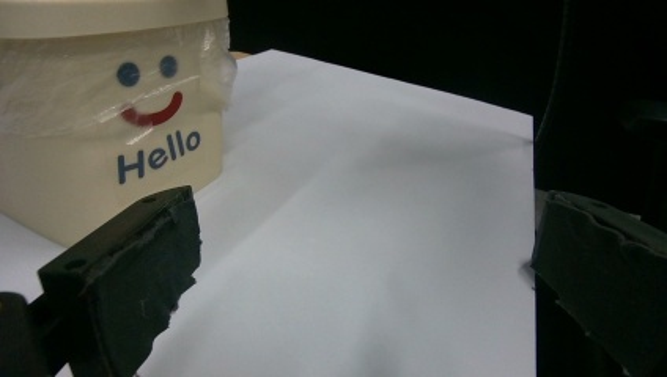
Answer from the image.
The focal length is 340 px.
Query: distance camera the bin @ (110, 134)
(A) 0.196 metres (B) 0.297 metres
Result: A
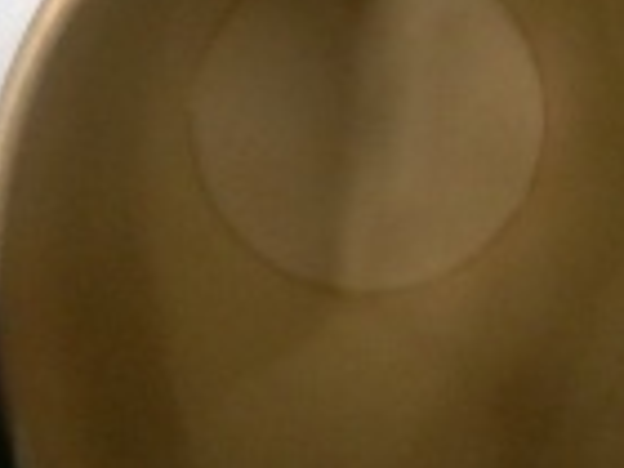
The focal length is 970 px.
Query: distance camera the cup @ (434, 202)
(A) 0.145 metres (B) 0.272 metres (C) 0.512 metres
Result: A
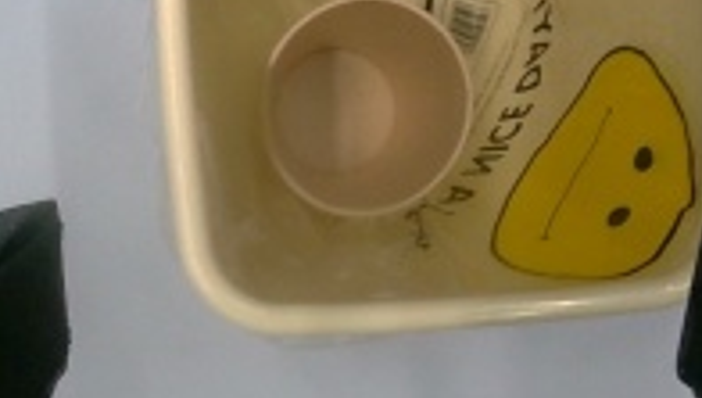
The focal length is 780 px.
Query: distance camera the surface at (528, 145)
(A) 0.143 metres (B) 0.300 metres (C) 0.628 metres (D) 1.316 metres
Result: B
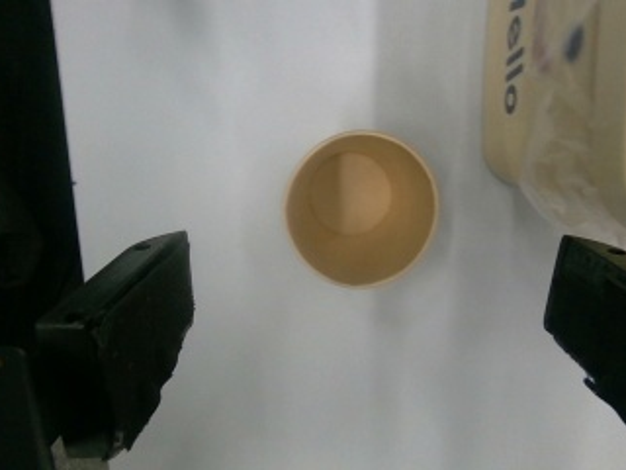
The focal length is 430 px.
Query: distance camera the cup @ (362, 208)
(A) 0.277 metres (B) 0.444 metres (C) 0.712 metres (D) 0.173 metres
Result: A
